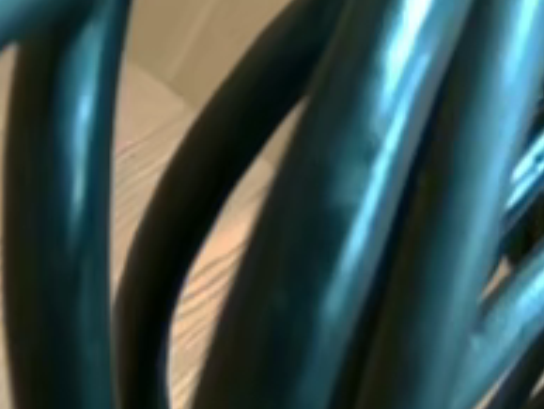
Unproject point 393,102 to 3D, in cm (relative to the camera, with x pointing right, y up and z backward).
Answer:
(0.8, 0.7, -6.3)

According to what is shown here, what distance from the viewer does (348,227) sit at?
0.062 metres

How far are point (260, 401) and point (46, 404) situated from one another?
17 millimetres

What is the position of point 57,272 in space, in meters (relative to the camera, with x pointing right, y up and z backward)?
(-0.016, -0.005, -0.066)

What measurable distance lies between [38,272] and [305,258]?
2.0 cm

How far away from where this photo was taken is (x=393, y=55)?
63 millimetres

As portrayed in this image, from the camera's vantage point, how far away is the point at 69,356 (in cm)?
6.7

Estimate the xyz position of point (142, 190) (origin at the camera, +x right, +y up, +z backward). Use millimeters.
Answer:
(-120, 14, -841)

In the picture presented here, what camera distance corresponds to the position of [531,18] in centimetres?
6.8

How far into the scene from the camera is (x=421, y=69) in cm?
6.4

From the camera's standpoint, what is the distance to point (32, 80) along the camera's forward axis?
0.208ft

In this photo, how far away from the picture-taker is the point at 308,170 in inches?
2.46

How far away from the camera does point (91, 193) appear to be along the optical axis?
0.218 feet

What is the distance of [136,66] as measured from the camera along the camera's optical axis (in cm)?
100.0
